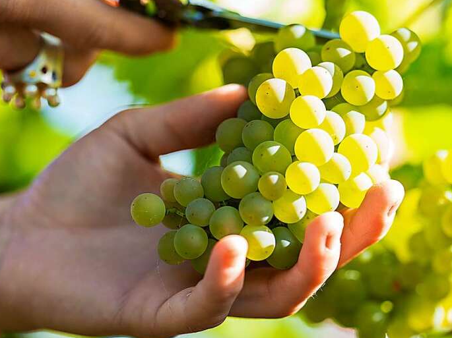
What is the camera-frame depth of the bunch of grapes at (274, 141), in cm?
70.6
